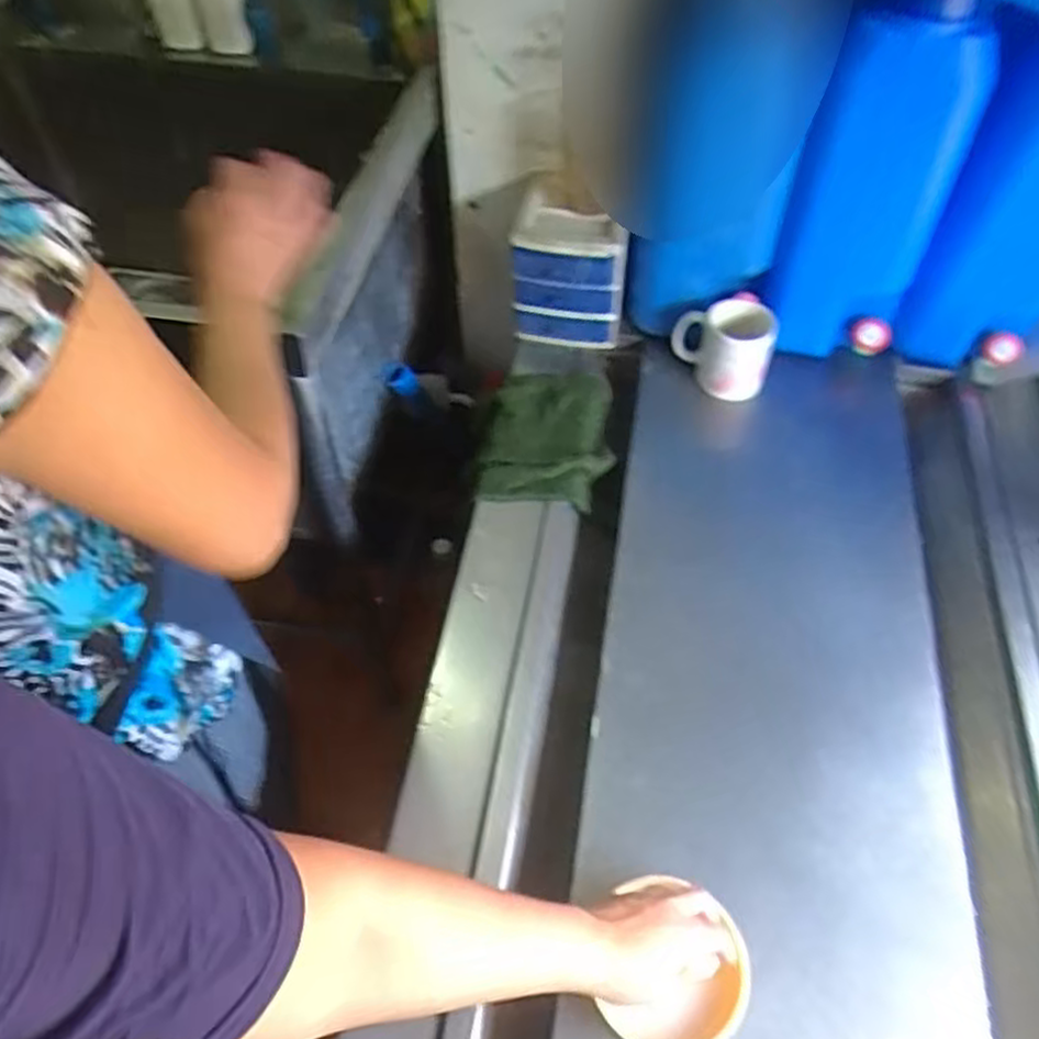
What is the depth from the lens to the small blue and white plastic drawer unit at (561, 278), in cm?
104.4
